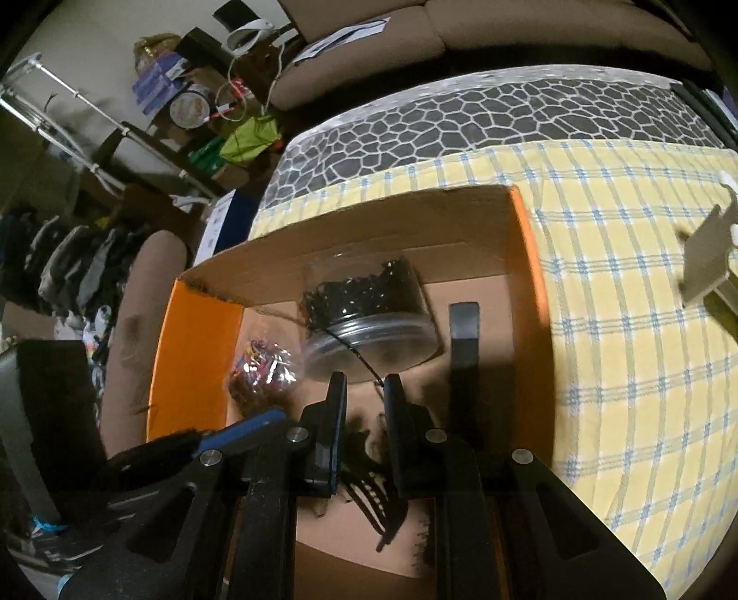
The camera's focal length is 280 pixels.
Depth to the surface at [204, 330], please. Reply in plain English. The camera depth at the surface at [204, 330] is 0.263m.
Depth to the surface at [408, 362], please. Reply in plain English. The camera depth at the surface at [408, 362] is 0.181m.
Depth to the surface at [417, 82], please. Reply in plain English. The camera depth at the surface at [417, 82] is 0.661m.
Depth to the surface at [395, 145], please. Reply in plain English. The camera depth at the surface at [395, 145] is 0.301m.
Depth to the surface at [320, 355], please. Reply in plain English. The camera depth at the surface at [320, 355] is 0.150m.
